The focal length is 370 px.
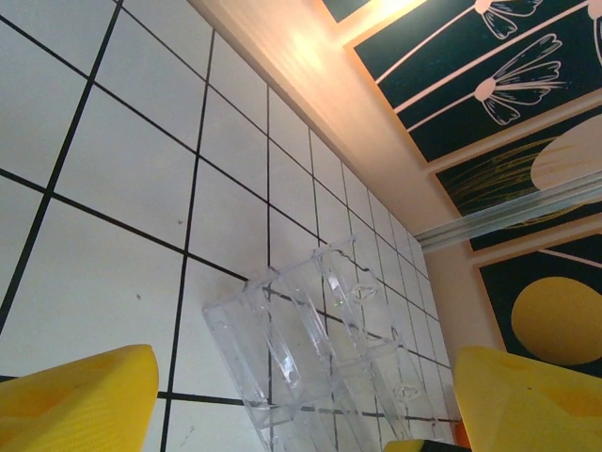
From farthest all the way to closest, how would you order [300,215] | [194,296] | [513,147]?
[513,147]
[300,215]
[194,296]

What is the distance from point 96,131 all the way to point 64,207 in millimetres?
65

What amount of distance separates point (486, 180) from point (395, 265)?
11.43 inches

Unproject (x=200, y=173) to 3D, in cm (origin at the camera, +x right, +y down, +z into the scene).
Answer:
(-8.7, -4.8, 32.8)

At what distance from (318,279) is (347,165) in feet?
0.996

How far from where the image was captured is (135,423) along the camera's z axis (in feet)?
0.272

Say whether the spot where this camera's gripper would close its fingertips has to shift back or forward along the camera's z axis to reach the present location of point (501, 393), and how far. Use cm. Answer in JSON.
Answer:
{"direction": "back", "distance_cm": 2.0}

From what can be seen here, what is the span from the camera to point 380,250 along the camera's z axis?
0.658 metres

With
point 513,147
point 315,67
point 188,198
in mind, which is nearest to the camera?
point 188,198

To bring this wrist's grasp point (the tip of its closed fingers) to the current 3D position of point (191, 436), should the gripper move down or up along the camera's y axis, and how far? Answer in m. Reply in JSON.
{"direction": "down", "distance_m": 0.097}

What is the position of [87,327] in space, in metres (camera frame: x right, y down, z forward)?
(-0.117, 0.055, 0.204)

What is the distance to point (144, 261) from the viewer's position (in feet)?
0.817

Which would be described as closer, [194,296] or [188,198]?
[194,296]

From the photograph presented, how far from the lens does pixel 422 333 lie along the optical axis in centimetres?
69.4

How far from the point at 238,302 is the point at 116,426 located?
0.770 feet

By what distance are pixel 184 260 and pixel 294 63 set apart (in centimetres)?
35.8

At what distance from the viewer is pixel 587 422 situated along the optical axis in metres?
0.059

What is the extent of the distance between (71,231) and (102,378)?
173 mm

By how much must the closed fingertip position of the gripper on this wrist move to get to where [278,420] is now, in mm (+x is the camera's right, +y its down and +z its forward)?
(-18, 118, 200)

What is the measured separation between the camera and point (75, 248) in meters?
0.214

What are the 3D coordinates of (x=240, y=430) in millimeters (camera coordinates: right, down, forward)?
(-42, 146, 266)

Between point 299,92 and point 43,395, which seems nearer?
point 43,395

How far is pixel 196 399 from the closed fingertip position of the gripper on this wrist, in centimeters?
18.4

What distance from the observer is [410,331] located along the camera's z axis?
2.109 ft

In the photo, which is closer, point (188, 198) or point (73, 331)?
point (73, 331)

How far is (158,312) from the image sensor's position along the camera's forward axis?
0.803 ft

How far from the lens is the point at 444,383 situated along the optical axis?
0.704m
